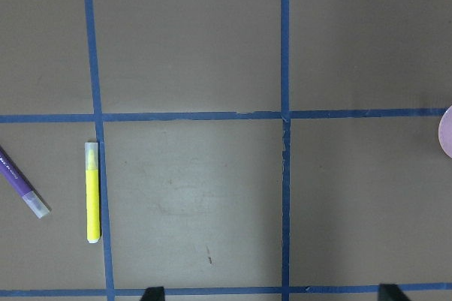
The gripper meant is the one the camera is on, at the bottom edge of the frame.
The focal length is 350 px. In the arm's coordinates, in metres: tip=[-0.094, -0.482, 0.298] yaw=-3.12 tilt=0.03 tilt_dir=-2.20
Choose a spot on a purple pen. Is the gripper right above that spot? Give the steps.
Purple pen: at (20, 185)
Going straight down, the gripper lands at: (250, 190)
Offset right in the image ≈ -0.299 m
Offset up in the image ≈ 0.014 m
Image right, in the arm's axes = (cos(yaw), sin(yaw)) = (cos(-3.12), sin(-3.12)) = (-1.000, -0.022)
Image up, in the arm's axes = (-sin(yaw), cos(yaw)) = (0.022, -1.000)
Move = offset right × image right + offset up × image up = -0.299 × (-1.000, -0.022) + 0.014 × (0.022, -1.000) = (0.299, -0.007) m
Target = tip + move = (-0.094, -0.482) + (0.299, -0.007) = (0.205, -0.489) m
Length of the move = √(0.299² + (-0.007)²) = 0.299 m
Lined up (within 0.02 m)? 0.299 ≥ 0.02, so no
